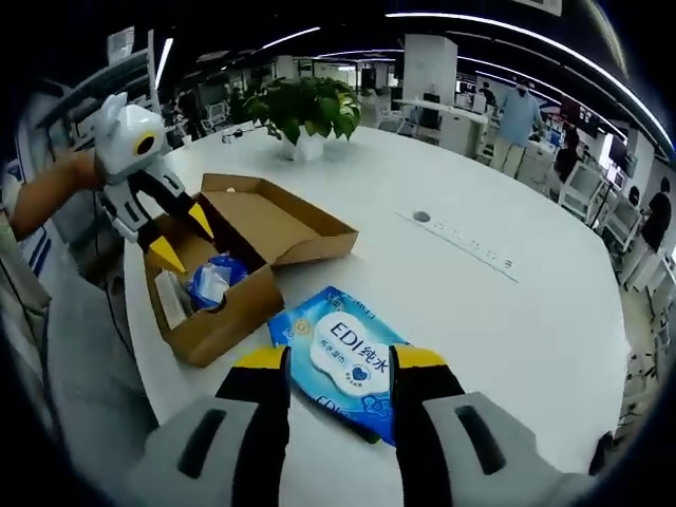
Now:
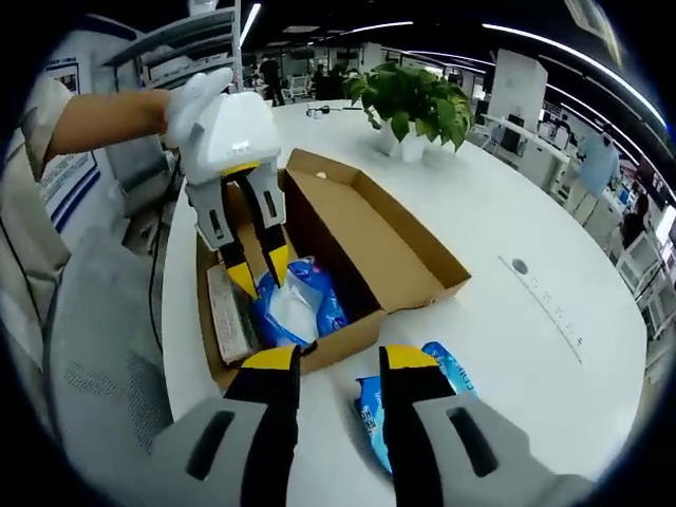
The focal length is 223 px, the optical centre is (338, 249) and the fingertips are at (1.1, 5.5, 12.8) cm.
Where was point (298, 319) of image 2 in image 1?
[219, 292]
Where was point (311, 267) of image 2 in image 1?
[226, 258]
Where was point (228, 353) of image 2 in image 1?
[173, 323]
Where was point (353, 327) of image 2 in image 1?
[250, 278]
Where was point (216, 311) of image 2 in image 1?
[164, 302]
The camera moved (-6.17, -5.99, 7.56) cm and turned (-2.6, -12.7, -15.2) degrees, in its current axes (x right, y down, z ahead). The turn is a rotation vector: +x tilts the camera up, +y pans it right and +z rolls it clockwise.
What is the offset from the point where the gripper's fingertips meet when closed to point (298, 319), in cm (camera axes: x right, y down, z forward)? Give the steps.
Same point in image 1: (219, 292)
Lens distortion: large, but it mostly cancels out here
Without the rotation = (219, 292) rotated by (2.6, 12.7, 15.2) degrees = (272, 255)
Parallax in y = 255 - 319 = -64 px
Pixels from centre = 255 - 249 = 6 px
Depth = (focal length · move down - pixels from centre · move ahead) / parallax = (223 · (-5.99) - 6 · 7.56) / (-64) = (-1335.77 - 45.36) / (-64) = -1381.13 / (-64) = 21.6 cm
Right of the camera ≈ -4.1 cm
Down from the camera ≈ 7.2 cm
Offset = (right, down, depth) - fingertips = (-4.1, 7.2, 21.6) - (1.1, 5.5, 12.8) = (-5.2, 1.7, 8.8) cm
Between the fingers? no
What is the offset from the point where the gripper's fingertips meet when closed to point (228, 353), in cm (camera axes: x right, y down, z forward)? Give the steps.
Same point in image 1: (173, 323)
Lens distortion: too large to triangulate
Depth by eye ≈ 16.7 cm
Right of the camera ≈ -9.9 cm
Down from the camera ≈ 9.4 cm
Offset = (right, down, depth) - fingertips = (-9.9, 9.4, 16.7) - (1.1, 5.5, 12.8) = (-11.0, 3.9, 3.9) cm
Between the fingers? no
